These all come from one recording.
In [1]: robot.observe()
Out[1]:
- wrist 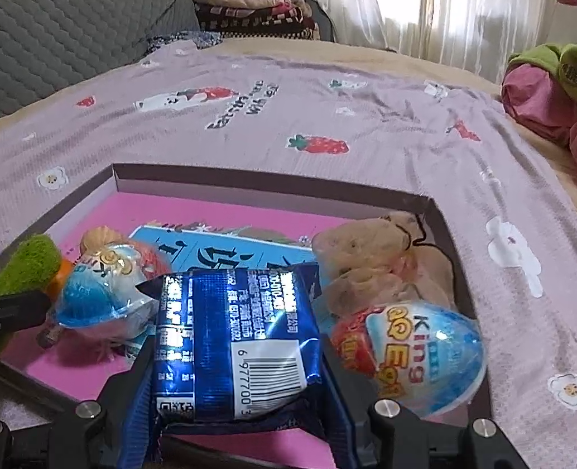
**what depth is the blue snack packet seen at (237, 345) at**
About 9.5 centimetres

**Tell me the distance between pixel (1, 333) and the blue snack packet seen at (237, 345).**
About 11.4 centimetres

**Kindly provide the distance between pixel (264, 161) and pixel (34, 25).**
About 85.0 centimetres

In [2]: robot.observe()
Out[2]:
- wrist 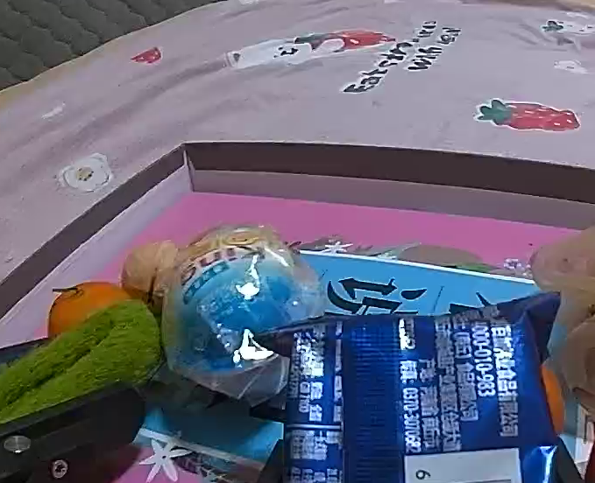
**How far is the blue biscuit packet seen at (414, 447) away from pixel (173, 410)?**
About 10.5 centimetres

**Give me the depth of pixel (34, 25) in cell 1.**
About 61.3 centimetres

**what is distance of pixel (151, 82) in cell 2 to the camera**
About 51.8 centimetres

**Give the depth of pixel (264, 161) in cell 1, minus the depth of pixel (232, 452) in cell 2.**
22.4 centimetres

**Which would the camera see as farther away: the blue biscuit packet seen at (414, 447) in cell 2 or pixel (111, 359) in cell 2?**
Pixel (111, 359) in cell 2

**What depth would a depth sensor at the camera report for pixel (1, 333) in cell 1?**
About 10.9 centimetres

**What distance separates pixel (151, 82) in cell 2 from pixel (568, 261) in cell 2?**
About 46.5 centimetres

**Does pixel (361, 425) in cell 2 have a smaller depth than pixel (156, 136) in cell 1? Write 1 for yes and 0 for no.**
1

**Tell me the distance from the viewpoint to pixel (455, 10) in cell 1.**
About 198.0 centimetres

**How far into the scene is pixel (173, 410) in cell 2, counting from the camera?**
About 17.3 centimetres

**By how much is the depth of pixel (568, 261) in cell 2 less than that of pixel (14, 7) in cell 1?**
37.1 centimetres

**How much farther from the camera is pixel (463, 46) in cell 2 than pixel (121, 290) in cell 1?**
37.0 centimetres

